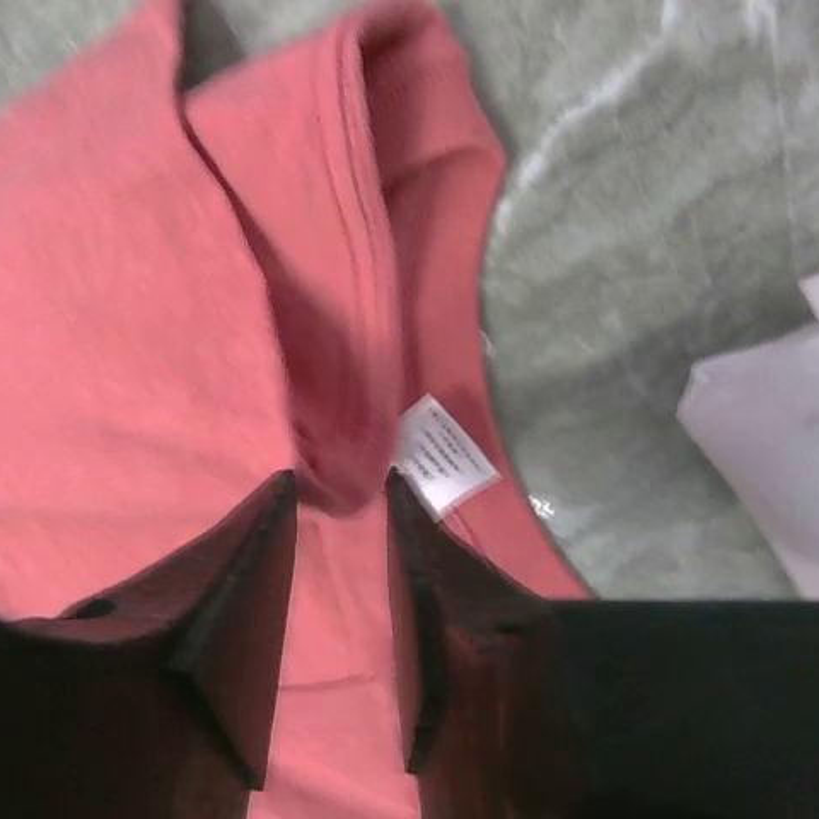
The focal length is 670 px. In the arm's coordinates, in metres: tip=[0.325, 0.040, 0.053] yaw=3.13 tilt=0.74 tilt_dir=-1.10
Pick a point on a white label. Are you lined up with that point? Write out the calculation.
White label: at (442, 464)
Spot straight below the gripper: (364, 470)
Error right in the picture: about 0.014 m
Error up in the picture: about -0.003 m
Picture right, in the arm's axes = (cos(yaw), sin(yaw)) = (cos(3.13), sin(3.13)) = (-1.000, 0.012)
Picture up, in the arm's axes = (-sin(yaw), cos(yaw)) = (-0.012, -1.000)
Move = error right * picture right + error up * picture up = 0.014 * (-1.000, 0.012) + (-0.003) * (-0.012, -1.000) = (-0.014, 0.003) m
Goal = tip + move = (0.325, 0.040) + (-0.014, 0.003) = (0.311, 0.043) m
Distance to move = sqrt((-0.014)^2 + 0.003^2) = 0.014 m
Lined up (within 0.02 m)? 0.014 < 0.02, so yes
